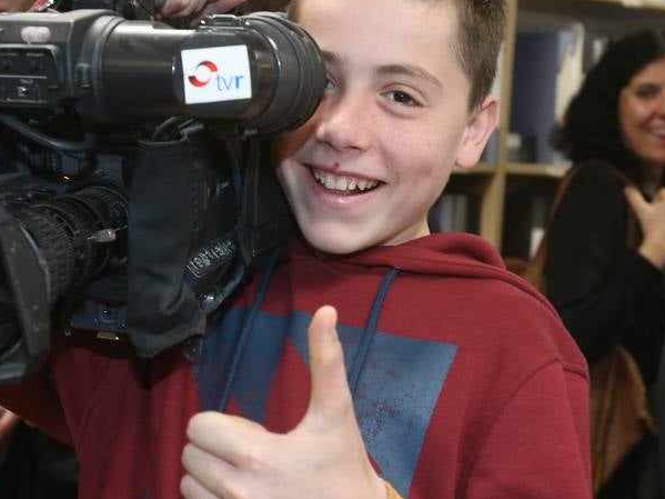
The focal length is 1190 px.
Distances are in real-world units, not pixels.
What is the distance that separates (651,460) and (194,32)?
1.78 m

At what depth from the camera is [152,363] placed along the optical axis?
37.1 inches

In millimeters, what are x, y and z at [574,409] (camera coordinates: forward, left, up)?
(851, -173, -114)

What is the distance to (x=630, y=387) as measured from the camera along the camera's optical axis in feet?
7.30

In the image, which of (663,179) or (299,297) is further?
(663,179)

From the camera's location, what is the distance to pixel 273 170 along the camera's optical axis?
89 centimetres

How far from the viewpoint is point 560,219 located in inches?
94.2

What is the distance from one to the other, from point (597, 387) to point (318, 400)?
166 cm

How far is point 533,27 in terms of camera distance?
147 inches

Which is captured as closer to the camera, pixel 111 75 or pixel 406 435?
pixel 111 75

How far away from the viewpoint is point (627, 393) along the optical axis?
2224 millimetres

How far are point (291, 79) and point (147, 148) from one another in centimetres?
10

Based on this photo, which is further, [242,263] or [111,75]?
[242,263]

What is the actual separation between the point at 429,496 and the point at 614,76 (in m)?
2.05

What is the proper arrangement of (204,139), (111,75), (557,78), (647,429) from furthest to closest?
(557,78), (647,429), (204,139), (111,75)

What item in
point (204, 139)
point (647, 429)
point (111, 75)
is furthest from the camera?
point (647, 429)

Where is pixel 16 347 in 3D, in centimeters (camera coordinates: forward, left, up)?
(68, 18, -6)

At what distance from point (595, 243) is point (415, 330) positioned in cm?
152

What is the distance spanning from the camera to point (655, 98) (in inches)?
106

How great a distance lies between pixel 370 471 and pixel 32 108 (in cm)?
28

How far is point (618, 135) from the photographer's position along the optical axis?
2646mm

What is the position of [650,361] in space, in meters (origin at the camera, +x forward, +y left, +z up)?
(2.31, -0.62, -0.22)

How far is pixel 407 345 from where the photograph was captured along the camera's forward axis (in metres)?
0.87
